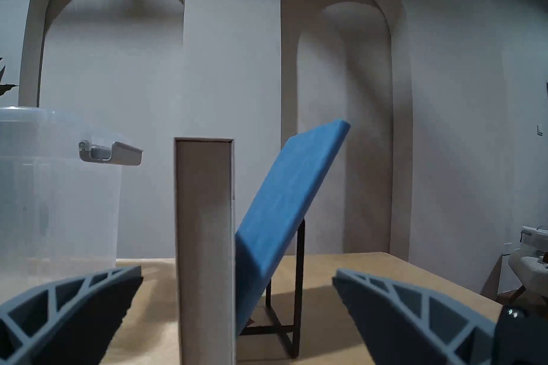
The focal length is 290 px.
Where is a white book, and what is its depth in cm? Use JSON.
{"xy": [203, 161], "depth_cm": 14.8}
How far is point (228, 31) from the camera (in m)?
1.398
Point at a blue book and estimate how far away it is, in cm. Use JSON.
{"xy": [296, 176], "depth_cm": 28.5}
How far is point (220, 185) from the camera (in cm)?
15.0
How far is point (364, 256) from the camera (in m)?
0.615
